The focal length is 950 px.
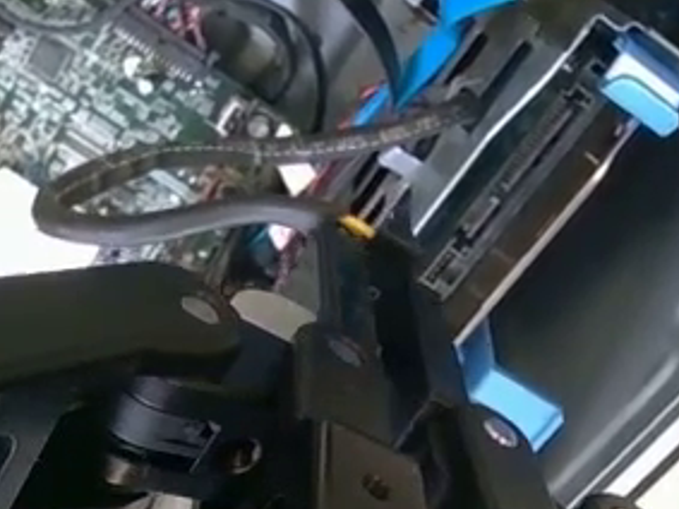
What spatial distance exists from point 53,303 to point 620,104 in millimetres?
129

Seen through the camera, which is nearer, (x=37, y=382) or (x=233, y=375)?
(x=37, y=382)

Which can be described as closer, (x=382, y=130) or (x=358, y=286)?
(x=358, y=286)

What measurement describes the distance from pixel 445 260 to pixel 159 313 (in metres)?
0.115

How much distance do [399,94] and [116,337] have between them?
0.545 feet

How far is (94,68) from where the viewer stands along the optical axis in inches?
13.00

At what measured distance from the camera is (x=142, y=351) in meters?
0.099

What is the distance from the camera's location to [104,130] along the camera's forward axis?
0.339m

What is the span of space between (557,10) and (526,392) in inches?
3.83

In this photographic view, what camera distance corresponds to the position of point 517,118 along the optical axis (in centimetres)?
20.9

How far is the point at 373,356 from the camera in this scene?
12.3 centimetres

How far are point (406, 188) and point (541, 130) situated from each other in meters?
0.055

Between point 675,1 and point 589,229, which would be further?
point 589,229

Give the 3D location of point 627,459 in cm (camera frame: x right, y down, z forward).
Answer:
(6.7, 4.8, 21.8)

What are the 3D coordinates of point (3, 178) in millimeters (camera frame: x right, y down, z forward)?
(-120, -27, 342)

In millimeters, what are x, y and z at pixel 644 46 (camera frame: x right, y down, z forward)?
(60, -40, 190)

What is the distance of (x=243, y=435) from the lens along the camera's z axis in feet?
0.359

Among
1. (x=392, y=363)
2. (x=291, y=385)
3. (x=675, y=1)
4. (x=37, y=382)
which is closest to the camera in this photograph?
(x=37, y=382)

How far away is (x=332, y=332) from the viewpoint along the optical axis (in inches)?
4.87

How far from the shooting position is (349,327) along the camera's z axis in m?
0.129

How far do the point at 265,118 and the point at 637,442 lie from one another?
0.175m

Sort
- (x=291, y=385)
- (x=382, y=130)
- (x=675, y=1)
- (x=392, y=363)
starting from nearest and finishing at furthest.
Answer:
(x=291, y=385)
(x=392, y=363)
(x=675, y=1)
(x=382, y=130)

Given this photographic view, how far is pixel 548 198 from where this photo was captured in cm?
20.6
